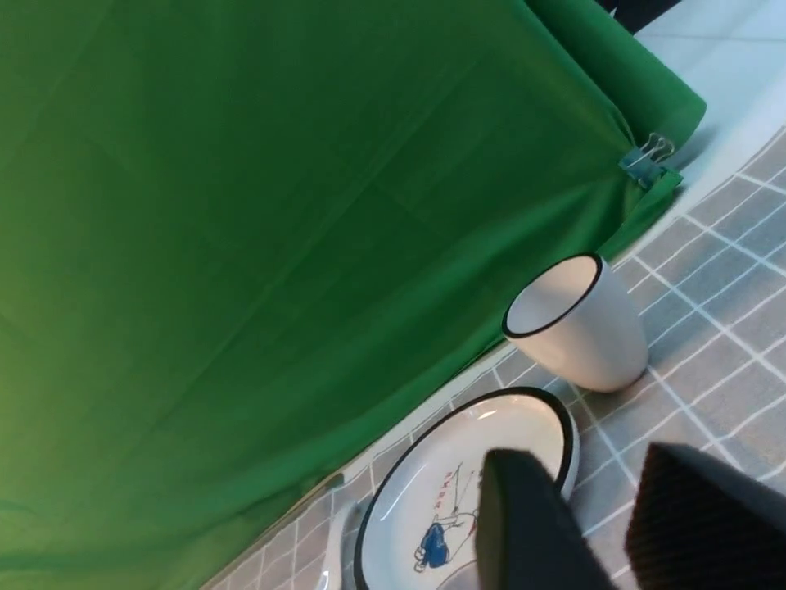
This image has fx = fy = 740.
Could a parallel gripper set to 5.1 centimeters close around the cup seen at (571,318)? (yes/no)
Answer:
no
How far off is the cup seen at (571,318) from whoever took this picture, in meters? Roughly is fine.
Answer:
0.46 meters
